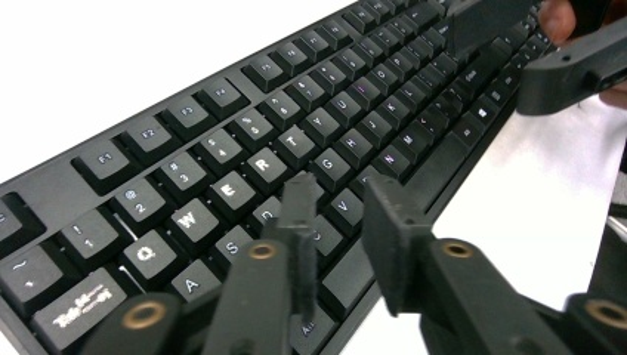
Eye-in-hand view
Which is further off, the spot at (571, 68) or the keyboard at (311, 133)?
keyboard at (311, 133)
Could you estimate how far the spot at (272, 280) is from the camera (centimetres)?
6.1
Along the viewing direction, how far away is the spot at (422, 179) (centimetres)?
16.2
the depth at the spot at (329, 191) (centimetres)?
14.5
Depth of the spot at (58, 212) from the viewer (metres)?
0.111
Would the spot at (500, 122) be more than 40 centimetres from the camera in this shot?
No
